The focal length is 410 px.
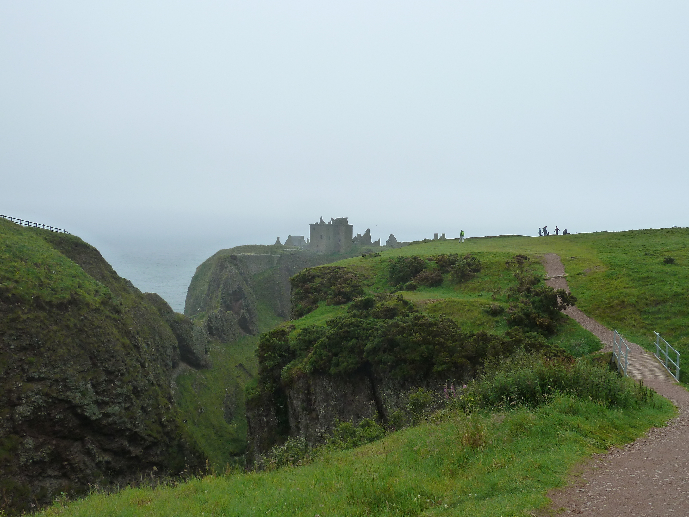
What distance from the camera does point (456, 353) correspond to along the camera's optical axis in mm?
18570

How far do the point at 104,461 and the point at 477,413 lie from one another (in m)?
29.7

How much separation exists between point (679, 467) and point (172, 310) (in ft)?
200

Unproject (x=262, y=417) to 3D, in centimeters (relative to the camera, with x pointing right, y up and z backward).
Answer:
(-546, -1064, -2716)

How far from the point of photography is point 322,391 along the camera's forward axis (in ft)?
73.8

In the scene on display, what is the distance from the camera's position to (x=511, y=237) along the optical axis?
60.4 m

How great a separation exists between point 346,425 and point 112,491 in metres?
7.27

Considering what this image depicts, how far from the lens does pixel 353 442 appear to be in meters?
13.0

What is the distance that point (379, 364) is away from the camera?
2094 cm

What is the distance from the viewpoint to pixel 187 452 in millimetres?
34927

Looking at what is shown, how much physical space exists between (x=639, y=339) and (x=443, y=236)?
5681 cm

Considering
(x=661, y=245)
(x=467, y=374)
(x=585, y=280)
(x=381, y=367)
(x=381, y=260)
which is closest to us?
(x=467, y=374)

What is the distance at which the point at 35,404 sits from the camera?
25.7m

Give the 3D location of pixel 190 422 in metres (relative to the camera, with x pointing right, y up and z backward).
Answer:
(-17.09, -18.26, -45.22)

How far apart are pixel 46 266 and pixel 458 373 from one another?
3397cm

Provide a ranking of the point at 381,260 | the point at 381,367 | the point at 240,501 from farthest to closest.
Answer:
the point at 381,260
the point at 381,367
the point at 240,501

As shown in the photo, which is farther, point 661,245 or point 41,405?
point 661,245

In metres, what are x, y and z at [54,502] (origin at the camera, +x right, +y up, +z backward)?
(-5.97, -5.04, -8.38)

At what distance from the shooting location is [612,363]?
16.5 metres

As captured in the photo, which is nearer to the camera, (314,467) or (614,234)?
(314,467)

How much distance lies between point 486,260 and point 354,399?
2235 centimetres

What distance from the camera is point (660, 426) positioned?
933 centimetres

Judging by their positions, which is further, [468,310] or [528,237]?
[528,237]
